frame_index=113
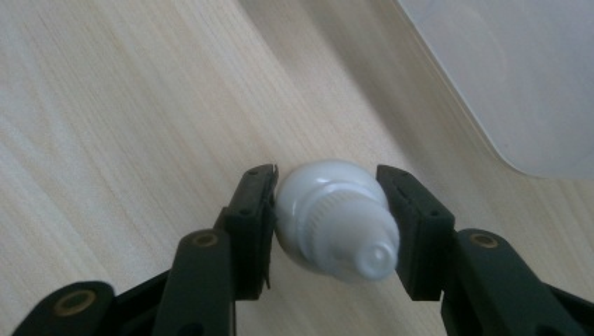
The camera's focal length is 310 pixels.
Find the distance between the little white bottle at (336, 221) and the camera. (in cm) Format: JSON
{"estimate_cm": 7.1}

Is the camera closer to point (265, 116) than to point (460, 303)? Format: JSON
{"estimate": false}

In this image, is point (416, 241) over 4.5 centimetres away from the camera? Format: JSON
{"estimate": true}

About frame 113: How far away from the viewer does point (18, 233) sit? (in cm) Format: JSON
{"estimate_cm": 11.8}

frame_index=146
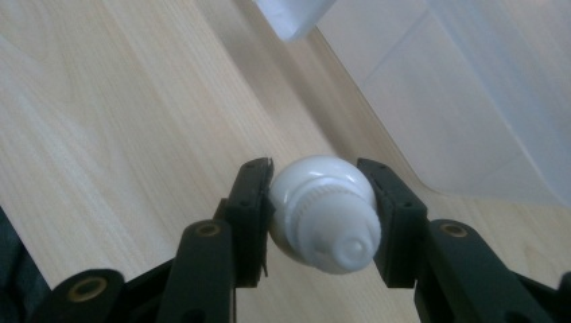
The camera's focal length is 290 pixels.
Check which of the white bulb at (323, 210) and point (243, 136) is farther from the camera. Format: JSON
{"estimate": "point (243, 136)"}

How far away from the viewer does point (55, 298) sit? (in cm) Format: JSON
{"estimate_cm": 5.2}

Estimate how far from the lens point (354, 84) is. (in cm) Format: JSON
{"estimate_cm": 18.1}

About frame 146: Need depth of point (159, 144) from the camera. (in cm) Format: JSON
{"estimate_cm": 17.2}

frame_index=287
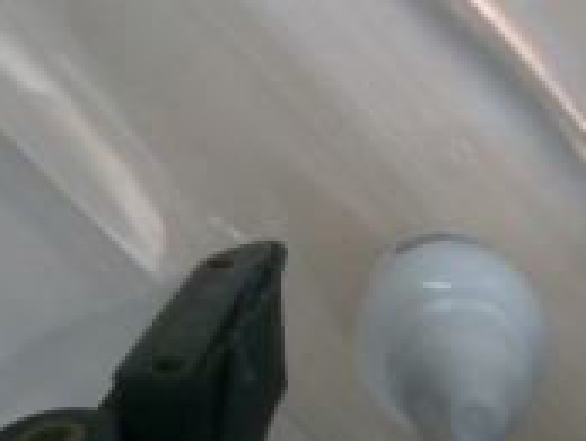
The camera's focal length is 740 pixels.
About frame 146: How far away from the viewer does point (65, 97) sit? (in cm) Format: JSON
{"estimate_cm": 17.1}

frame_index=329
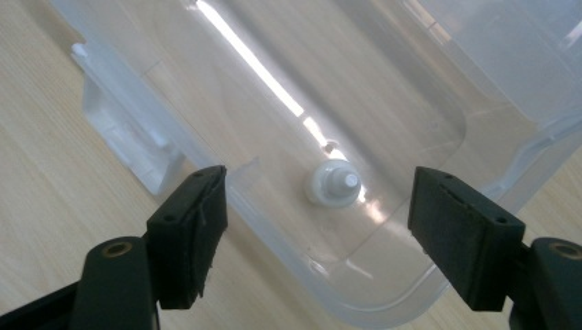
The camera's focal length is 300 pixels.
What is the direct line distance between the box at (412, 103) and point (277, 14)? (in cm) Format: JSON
{"estimate_cm": 13.3}

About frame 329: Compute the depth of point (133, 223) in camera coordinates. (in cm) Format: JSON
{"estimate_cm": 21.9}

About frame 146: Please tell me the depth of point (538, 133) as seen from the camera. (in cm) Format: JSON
{"estimate_cm": 18.5}

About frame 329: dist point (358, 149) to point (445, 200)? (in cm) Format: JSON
{"estimate_cm": 15.6}

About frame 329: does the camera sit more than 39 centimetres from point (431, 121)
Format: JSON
{"estimate": false}

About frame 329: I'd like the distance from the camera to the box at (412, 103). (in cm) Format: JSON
{"estimate_cm": 24.4}

